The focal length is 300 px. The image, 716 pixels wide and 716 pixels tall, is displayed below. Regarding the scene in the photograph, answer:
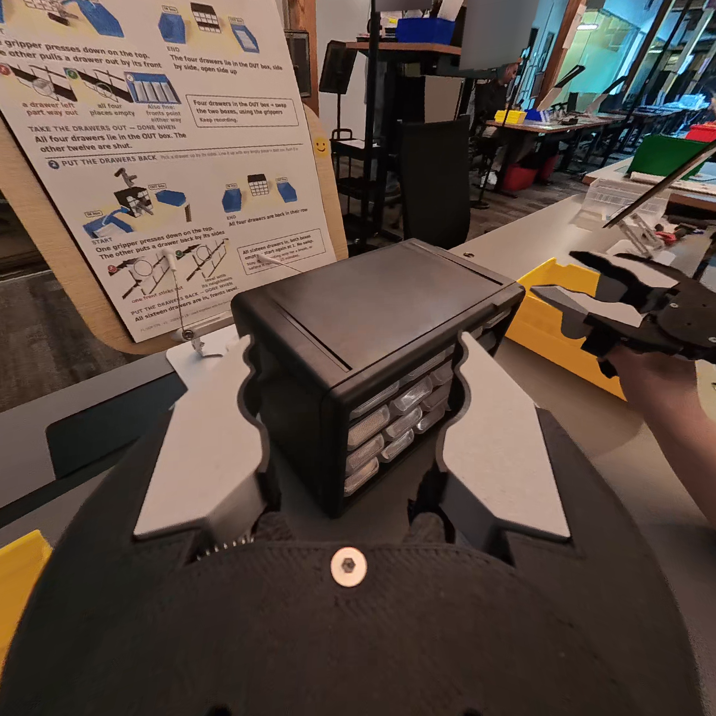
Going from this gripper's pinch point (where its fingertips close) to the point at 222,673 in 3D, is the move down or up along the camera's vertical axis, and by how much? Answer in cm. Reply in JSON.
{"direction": "down", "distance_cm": 5.6}

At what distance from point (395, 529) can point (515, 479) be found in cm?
31.4

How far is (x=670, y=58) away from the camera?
4649 millimetres

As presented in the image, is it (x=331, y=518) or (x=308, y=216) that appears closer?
(x=331, y=518)

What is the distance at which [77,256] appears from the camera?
283 mm

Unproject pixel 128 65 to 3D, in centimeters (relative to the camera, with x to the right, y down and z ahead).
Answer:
(-20.8, -26.6, 27.3)

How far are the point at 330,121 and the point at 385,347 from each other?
476.7 centimetres

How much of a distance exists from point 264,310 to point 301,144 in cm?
26.6

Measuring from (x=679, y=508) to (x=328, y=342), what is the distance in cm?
48.6

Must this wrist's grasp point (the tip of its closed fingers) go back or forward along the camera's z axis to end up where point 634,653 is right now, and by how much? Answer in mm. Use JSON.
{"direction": "back", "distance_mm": 109}

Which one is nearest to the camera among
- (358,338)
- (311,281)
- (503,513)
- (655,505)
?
(503,513)

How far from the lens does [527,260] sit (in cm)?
94.9

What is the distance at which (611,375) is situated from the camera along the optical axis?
1.189 ft

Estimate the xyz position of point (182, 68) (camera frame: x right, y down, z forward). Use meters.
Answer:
(-0.174, -0.287, 0.298)

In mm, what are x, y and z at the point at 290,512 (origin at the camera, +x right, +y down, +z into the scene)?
(-77, 176, 342)

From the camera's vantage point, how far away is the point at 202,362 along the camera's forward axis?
49.8 centimetres

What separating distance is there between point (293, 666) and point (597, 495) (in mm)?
66

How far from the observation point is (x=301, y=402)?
239 millimetres

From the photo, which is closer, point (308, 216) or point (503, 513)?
point (503, 513)

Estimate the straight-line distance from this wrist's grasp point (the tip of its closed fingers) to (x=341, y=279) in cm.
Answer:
16.8

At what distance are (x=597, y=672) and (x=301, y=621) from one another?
0.132 ft

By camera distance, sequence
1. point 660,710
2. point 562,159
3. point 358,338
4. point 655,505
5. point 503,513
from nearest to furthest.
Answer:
point 660,710 < point 503,513 < point 358,338 < point 655,505 < point 562,159

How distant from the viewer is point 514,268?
90.4 cm

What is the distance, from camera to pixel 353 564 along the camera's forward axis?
52 mm

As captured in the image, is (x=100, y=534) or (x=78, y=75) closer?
(x=100, y=534)

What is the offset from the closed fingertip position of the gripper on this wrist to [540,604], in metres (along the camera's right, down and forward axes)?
(0.028, 0.052, -0.107)

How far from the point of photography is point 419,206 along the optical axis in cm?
99.9
